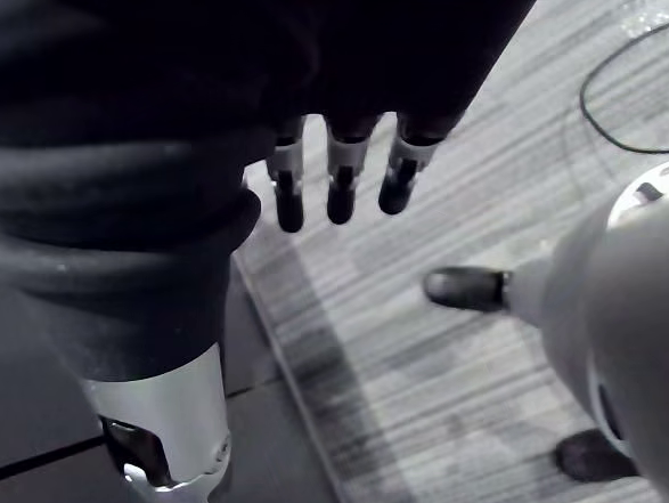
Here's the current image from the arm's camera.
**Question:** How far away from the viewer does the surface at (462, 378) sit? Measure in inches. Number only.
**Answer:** 20.8

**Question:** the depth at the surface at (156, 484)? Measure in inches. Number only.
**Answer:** 2.8

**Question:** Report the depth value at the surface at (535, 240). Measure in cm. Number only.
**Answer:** 52.5

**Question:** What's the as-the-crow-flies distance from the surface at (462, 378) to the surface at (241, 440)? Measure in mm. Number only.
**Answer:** 372

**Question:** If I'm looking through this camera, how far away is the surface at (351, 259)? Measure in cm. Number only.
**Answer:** 60.0

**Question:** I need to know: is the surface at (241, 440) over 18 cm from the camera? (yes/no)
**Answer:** Yes.

